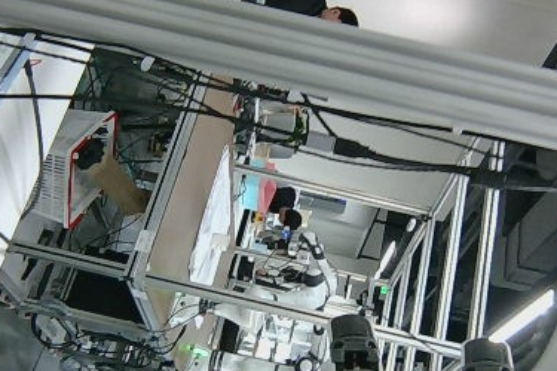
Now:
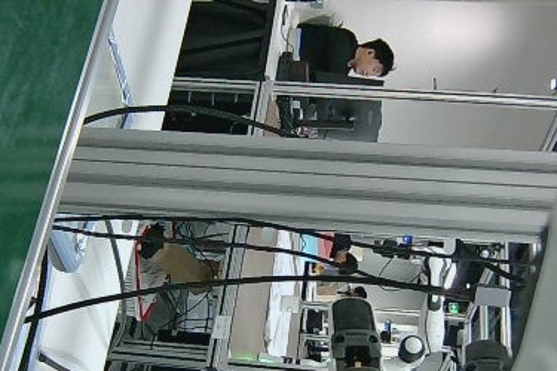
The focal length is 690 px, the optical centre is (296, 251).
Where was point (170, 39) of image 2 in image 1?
out of view
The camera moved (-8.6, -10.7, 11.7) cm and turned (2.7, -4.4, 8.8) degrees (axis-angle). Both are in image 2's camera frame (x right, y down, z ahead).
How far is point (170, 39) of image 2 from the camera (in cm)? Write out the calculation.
Same point in image 1: out of view, so can't triangulate
Depth ≈ 144.1 cm
